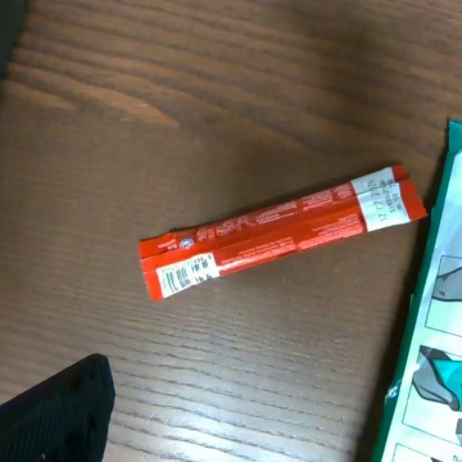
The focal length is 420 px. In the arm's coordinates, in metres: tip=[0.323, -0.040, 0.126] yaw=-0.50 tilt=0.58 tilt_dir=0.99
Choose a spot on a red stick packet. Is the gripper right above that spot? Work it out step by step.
Red stick packet: pixel (203, 252)
Spot straight below the gripper: (270, 322)
Gap right in the image ≈ -0.038 m
Gap up in the image ≈ 0.038 m
Image right, in the arm's axes = (cos(yaw), sin(yaw)) = (cos(-0.50), sin(-0.50)) = (0.878, -0.479)
Image up, in the arm's axes = (-sin(yaw), cos(yaw)) = (0.479, 0.878)
Move = gap right × image right + gap up × image up = -0.038 × (0.878, -0.479) + 0.038 × (0.479, 0.878) = (-0.015, 0.052) m
New position = tip + move = (0.323, -0.040) + (-0.015, 0.052) = (0.308, 0.012) m
Distance to move = √((-0.015)² + 0.052²) = 0.054 m
Lined up (within 0.02 m)? 0.054 ≥ 0.02, so no
